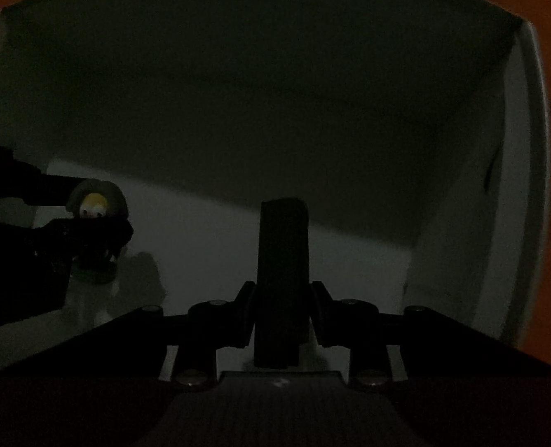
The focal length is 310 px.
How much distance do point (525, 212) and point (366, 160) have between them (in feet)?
0.396

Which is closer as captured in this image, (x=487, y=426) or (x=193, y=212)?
(x=487, y=426)

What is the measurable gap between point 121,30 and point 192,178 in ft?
0.405

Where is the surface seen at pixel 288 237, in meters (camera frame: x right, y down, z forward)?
(0.006, 0.006, 0.139)

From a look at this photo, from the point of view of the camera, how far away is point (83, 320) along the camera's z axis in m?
0.213

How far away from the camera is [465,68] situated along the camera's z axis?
120 mm

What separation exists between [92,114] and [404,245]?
0.906 ft

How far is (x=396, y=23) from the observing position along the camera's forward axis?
11.2 cm

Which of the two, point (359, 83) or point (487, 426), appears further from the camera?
point (359, 83)

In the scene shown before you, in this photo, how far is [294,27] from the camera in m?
0.137

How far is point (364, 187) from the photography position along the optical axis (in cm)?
18.5

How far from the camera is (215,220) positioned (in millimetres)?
199

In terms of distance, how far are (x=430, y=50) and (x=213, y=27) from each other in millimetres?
122

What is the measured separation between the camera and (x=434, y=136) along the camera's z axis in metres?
0.183

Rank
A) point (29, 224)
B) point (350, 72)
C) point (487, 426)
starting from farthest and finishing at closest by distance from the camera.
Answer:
point (29, 224)
point (350, 72)
point (487, 426)

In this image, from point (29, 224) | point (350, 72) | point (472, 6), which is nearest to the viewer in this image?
point (472, 6)

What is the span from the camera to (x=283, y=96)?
202 millimetres

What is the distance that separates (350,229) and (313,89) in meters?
0.097

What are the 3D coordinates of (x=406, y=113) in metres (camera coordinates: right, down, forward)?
(0.087, -0.074, 0.182)

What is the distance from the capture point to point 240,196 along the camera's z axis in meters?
0.197

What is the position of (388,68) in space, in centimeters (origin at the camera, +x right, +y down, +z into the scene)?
(6.2, -8.6, 14.6)

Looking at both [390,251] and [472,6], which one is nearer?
[472,6]

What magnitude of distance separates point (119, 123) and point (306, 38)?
16.7 centimetres
